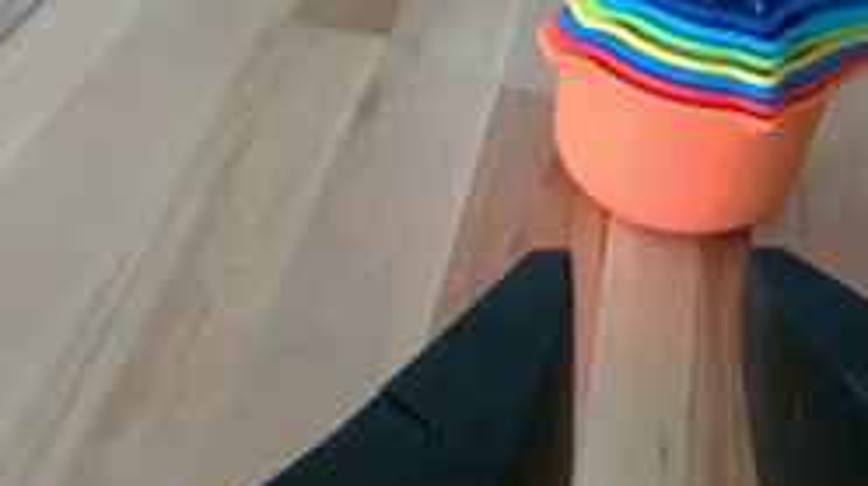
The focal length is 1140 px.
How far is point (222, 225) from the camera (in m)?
0.326
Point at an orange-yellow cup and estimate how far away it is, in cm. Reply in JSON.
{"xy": [687, 166], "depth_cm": 31.9}
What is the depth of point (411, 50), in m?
0.412
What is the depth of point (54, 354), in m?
0.280
